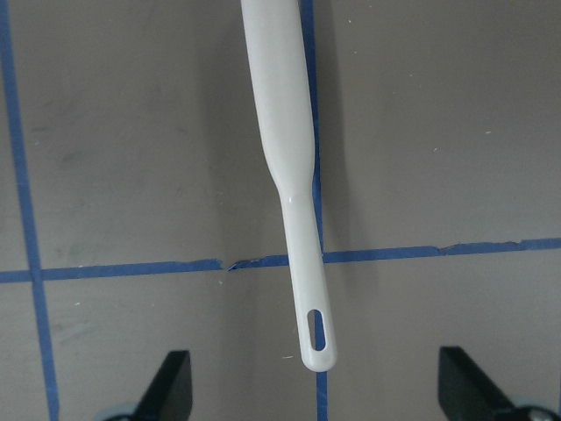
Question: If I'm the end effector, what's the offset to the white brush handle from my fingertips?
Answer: left 0.019 m, up 0.177 m, forward 0.135 m

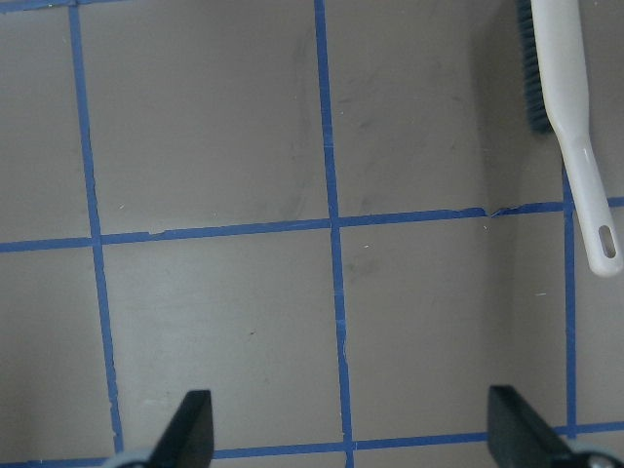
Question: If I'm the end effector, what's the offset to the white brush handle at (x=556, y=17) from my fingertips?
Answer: right 0.198 m, up 0.225 m, forward 0.251 m

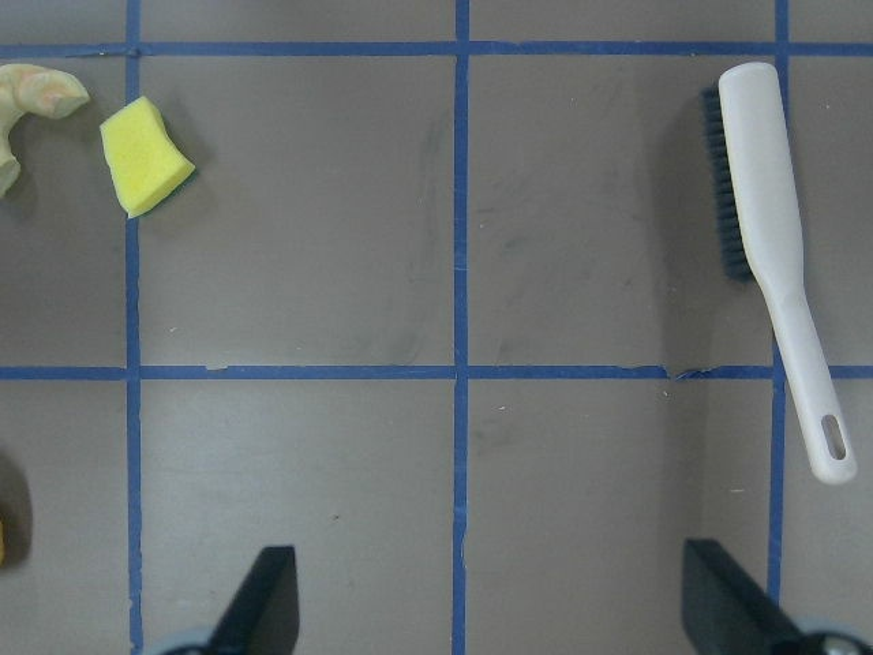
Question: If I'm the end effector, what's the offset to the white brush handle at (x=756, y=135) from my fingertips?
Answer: right 0.196 m, up 0.160 m, forward 0.269 m

